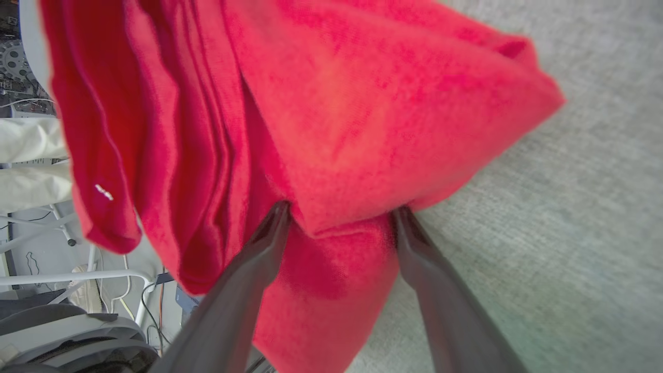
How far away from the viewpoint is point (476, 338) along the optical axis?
0.187 ft

